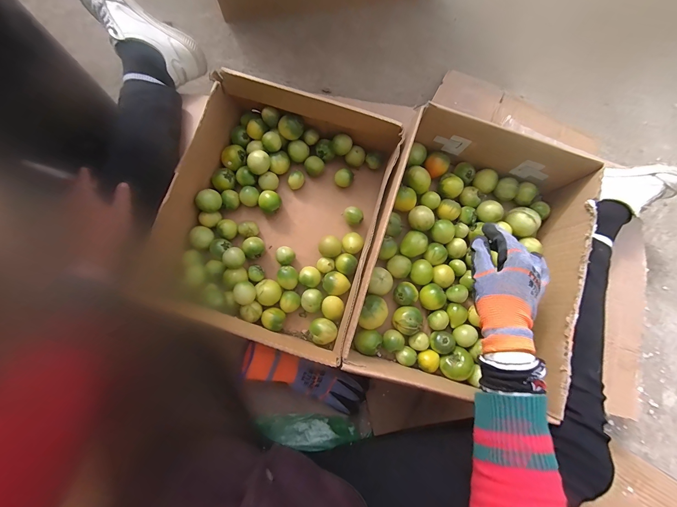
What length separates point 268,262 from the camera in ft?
1.608

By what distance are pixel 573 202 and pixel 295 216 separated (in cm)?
42.0

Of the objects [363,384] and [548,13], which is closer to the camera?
[363,384]

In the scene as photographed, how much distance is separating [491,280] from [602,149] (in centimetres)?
55.2

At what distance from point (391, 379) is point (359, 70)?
2.087 feet

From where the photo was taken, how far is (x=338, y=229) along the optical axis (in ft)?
1.675

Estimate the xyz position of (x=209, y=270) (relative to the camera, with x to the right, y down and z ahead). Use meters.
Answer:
(-0.186, 0.025, 0.444)

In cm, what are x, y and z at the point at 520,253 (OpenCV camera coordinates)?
(20.3, 0.0, 34.8)

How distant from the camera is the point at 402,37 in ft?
2.259

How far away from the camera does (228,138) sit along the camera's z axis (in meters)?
0.489

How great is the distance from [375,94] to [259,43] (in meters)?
0.260

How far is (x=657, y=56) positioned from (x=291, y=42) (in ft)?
2.709

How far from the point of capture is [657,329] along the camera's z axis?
60.1cm

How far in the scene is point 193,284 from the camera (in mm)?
402

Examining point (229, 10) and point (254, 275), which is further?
point (229, 10)

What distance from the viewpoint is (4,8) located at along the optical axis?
0.409 meters

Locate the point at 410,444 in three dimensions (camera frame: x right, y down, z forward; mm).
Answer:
(98, 262, 421)

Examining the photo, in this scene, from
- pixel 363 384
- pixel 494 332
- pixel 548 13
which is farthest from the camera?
pixel 548 13

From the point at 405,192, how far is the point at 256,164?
0.745 feet

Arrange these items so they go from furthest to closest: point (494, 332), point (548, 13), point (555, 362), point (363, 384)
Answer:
point (548, 13) → point (363, 384) → point (555, 362) → point (494, 332)

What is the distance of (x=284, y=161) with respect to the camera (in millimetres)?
493

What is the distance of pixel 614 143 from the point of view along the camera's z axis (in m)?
0.663

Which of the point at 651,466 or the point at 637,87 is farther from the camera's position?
the point at 637,87
